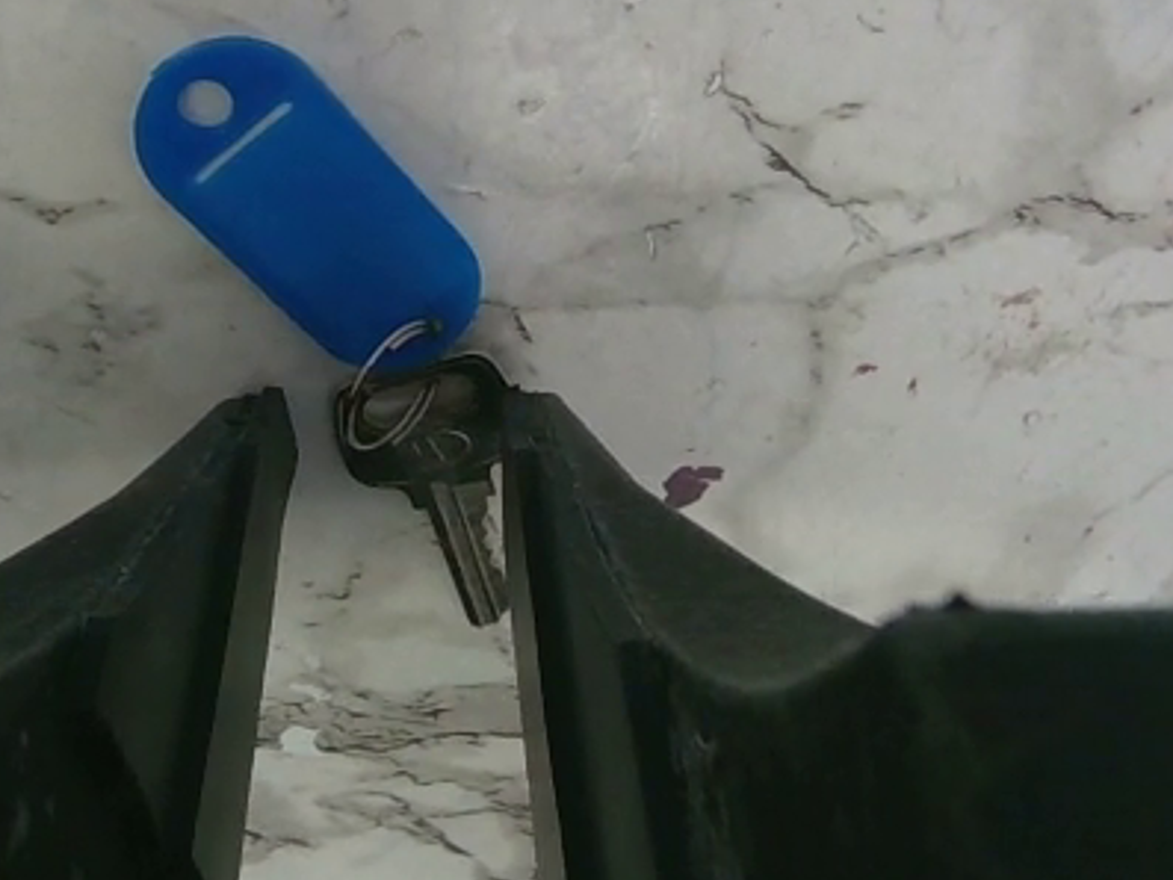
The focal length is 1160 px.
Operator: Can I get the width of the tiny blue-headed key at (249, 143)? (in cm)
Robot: 2.1 centimeters
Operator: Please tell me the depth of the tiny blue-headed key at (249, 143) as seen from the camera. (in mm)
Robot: 128 millimeters
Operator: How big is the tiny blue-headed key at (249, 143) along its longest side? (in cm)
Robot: 4.8 centimeters
